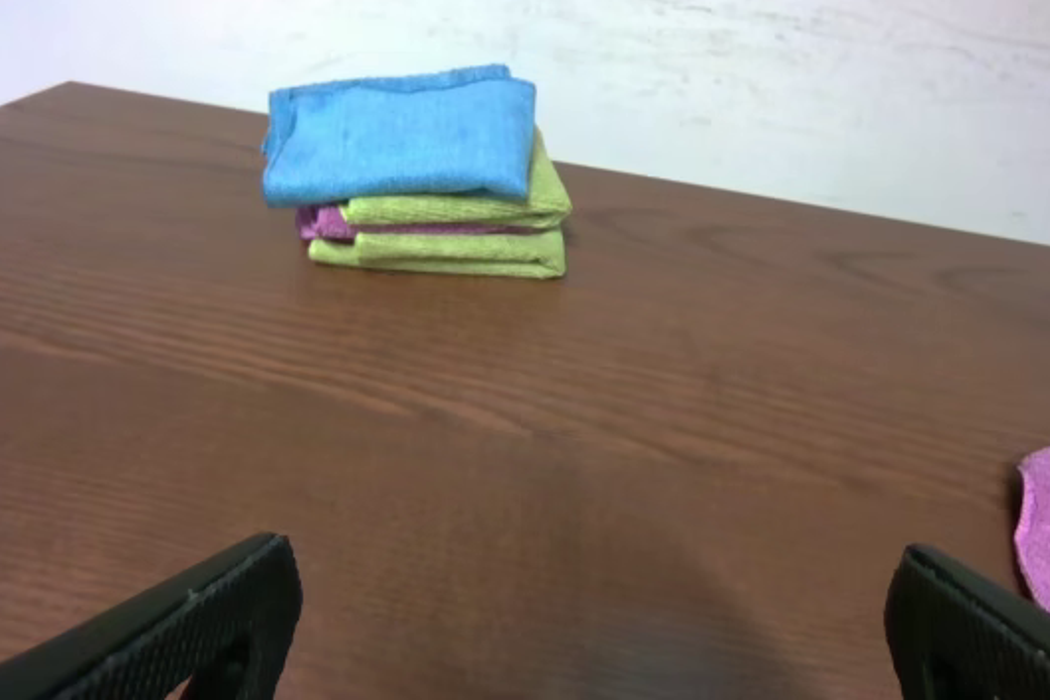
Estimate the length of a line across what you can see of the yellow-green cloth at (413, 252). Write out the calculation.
Physical size ≈ 16.3 cm
Edges: (310, 252), (563, 252)
Size in the image = 563 − 310 = 253 px
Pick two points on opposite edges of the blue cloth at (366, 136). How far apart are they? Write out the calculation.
Physical size ≈ 17.1 cm
Edges: (266, 140), (533, 130)
Size in the image = √((533 − 266)² + (140 − 130)²) = 267 px
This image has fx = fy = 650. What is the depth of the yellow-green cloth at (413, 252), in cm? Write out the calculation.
Distance = focal length × physical size ÷ size in the image = 650 × 16.3 ÷ 253 = 41.9 cm
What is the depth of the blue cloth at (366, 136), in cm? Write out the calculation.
Distance = focal length × physical size ÷ size in the image = 650 × 17.1 ÷ 267 = 41.6 cm
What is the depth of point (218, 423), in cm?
31.0
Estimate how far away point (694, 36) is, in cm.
56.5
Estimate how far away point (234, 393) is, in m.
0.33
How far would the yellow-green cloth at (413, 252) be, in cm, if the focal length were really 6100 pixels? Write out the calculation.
Distance = focal length × physical size ÷ size in the image = 6100 × 16.3 ÷ 253 = 393.0 cm
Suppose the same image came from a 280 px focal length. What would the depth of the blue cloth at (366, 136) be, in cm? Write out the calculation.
Distance = focal length × physical size ÷ size in the image = 280 × 17.1 ÷ 267 = 17.9 cm
